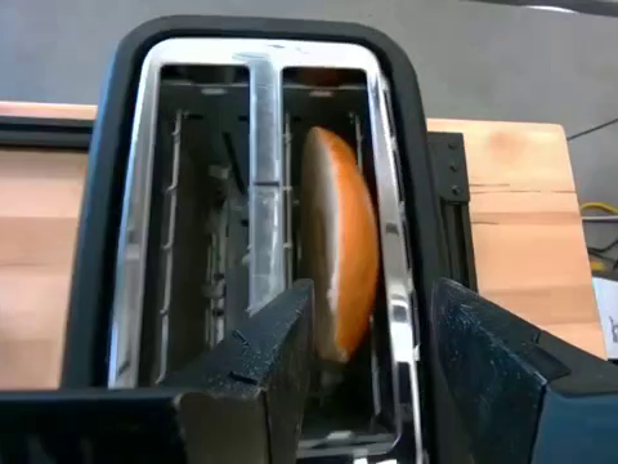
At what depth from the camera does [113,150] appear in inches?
6.64

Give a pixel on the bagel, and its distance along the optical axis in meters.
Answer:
(344,258), 0.157 meters

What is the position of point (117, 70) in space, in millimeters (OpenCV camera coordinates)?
(-79, -67, 179)

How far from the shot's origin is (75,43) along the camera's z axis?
1.339 meters

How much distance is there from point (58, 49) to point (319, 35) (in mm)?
1449

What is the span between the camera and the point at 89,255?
15.7 cm

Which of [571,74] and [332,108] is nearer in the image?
[332,108]

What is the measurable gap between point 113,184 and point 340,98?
0.103 m

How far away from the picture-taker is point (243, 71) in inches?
7.27

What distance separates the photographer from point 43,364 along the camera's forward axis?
0.314m

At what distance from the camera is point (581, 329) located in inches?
12.81

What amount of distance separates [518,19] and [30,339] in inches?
66.97

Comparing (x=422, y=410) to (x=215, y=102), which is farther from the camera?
(x=215, y=102)

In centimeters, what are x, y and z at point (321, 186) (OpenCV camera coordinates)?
(0.5, -1.9, 17.3)

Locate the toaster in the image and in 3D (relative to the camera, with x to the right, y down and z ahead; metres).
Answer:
(255, 193), at (-0.021, -0.015, 0.171)

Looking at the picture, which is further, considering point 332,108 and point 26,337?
point 26,337

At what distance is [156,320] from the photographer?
6.46 inches

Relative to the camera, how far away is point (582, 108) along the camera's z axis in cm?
133.3

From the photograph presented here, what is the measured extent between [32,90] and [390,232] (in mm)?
1453
